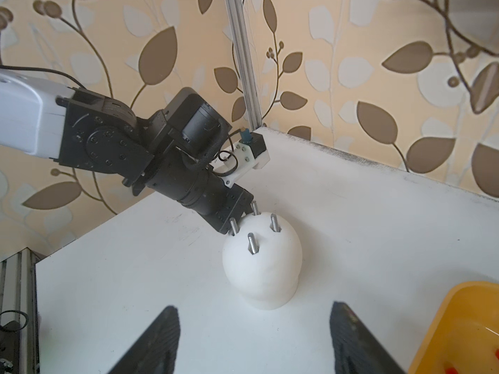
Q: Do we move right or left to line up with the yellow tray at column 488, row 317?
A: right
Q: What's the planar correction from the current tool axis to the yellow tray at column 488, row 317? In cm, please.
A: right 28.0 centimeters / down 16.9 centimeters
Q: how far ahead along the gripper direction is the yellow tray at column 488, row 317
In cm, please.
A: 12.5 centimeters
